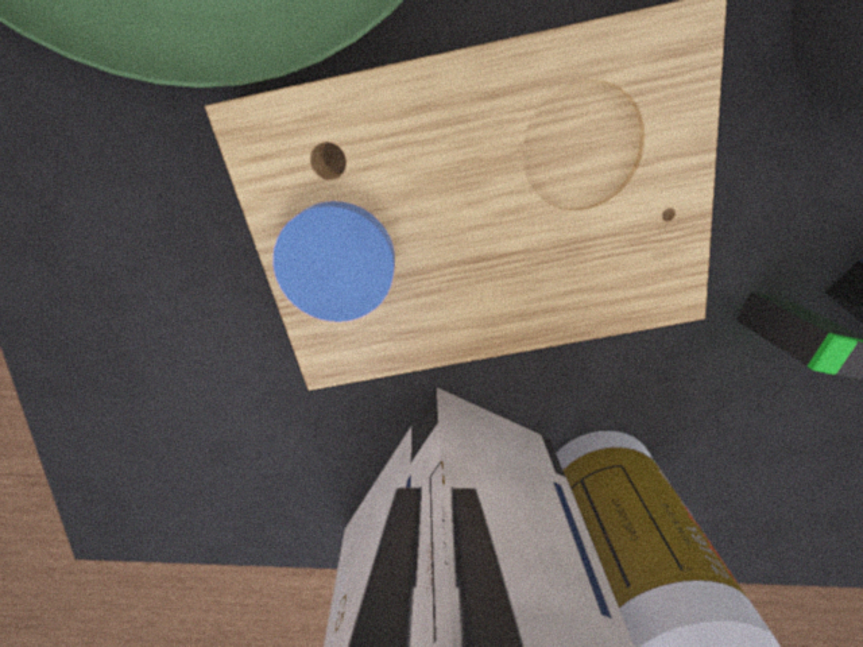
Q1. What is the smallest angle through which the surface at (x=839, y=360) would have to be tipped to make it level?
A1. approx. 0°

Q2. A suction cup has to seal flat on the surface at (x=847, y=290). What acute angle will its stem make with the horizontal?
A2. approx. 0°

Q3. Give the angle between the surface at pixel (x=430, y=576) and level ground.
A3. approx. 90°

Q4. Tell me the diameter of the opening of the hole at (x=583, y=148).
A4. approx. 5 cm

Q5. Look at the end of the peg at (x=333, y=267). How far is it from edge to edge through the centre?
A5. approx. 5 cm

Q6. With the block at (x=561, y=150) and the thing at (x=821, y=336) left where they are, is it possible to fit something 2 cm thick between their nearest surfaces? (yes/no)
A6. yes

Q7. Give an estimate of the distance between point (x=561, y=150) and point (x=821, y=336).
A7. approx. 14 cm

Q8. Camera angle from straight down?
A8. approx. 25°

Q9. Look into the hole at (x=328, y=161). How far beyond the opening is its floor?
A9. approx. 3 cm

